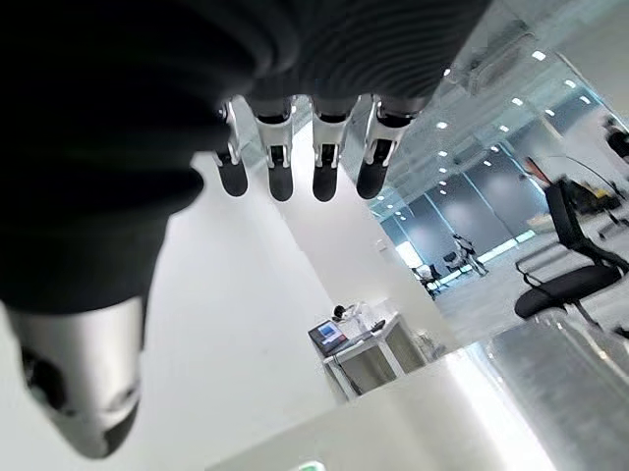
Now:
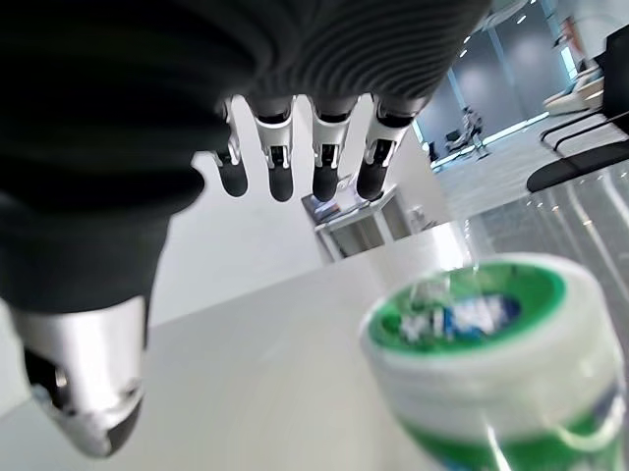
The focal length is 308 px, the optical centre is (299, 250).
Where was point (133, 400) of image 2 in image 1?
on the gripper
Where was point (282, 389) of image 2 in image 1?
out of view
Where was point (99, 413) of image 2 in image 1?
on the gripper
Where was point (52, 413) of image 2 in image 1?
on the gripper
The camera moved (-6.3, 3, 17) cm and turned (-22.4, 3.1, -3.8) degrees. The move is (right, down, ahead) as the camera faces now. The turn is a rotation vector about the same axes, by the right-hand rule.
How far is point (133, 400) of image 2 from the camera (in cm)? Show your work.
In image 1: it moves with the camera, so can't triangulate
Estimated depth ≈ 6.3 cm
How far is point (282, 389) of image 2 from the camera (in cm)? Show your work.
In image 1: out of view, so can't triangulate
Estimated depth ≈ 27.1 cm
